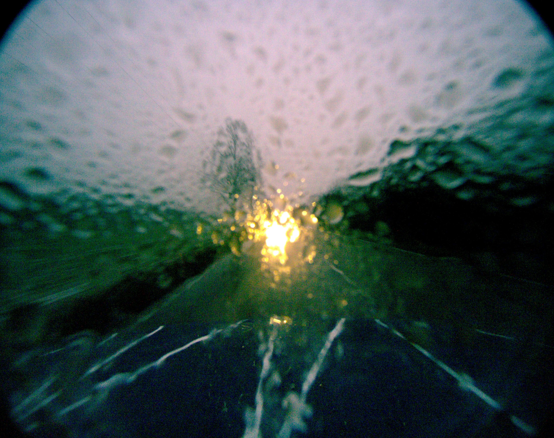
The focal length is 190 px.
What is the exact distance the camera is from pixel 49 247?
2344cm

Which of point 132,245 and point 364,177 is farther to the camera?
point 364,177

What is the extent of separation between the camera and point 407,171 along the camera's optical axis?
19479 millimetres

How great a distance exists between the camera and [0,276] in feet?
37.0

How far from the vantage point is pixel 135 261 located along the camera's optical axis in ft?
46.7

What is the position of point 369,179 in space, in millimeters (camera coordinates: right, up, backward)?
(13732, 6288, -29160)

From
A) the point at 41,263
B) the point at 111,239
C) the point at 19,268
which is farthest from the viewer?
the point at 111,239

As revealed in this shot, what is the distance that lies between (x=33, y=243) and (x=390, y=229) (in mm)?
48795

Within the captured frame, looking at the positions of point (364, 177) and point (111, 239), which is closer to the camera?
point (364, 177)

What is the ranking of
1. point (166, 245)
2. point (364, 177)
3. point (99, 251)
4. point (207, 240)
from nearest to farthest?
point (99, 251), point (166, 245), point (207, 240), point (364, 177)

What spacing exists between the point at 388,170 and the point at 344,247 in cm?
1761

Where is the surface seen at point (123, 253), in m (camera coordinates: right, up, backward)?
(-15.10, -3.10, -18.97)

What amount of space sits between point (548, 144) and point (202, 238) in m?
35.7

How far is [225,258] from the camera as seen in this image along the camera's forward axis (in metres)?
8.73

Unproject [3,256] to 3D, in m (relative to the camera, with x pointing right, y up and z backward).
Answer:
(-25.23, -3.28, -17.89)

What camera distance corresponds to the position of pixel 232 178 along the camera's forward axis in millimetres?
21253

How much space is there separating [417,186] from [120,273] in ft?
78.3

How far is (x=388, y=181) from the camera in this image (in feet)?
78.6

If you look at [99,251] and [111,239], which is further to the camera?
[111,239]

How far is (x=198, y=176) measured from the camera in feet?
69.1

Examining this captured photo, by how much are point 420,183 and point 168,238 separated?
36654 millimetres

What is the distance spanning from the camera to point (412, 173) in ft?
63.6

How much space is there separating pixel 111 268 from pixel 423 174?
91.7 feet
